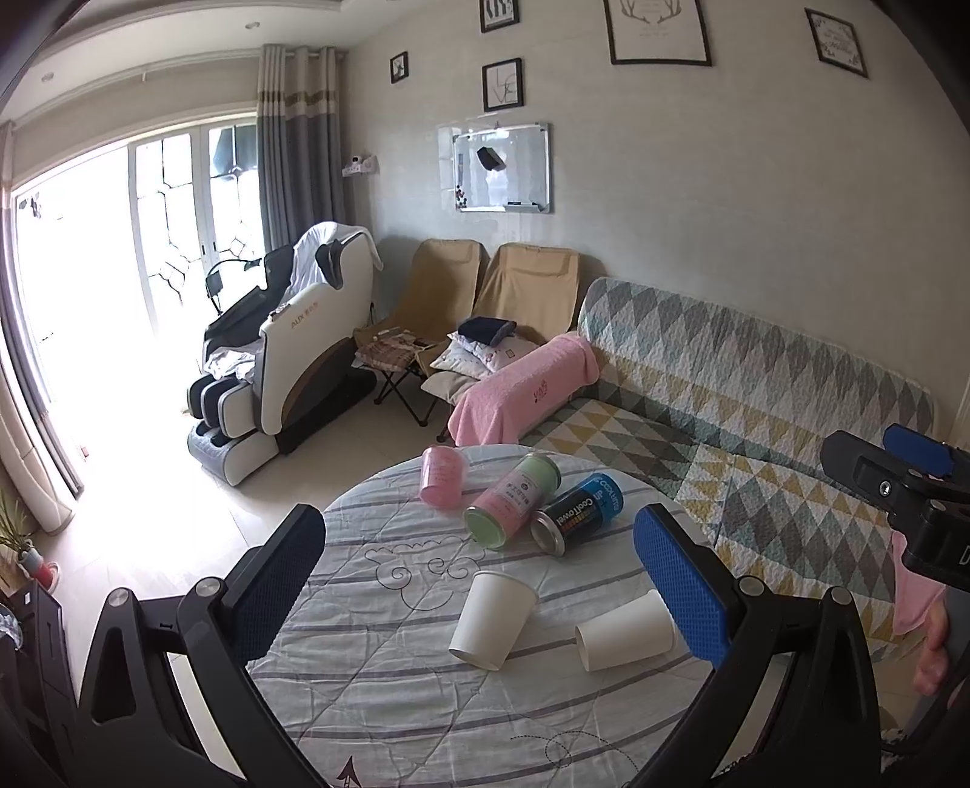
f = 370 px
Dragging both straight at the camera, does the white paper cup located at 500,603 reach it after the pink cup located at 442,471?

no

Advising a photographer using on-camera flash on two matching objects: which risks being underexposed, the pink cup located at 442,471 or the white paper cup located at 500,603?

the pink cup

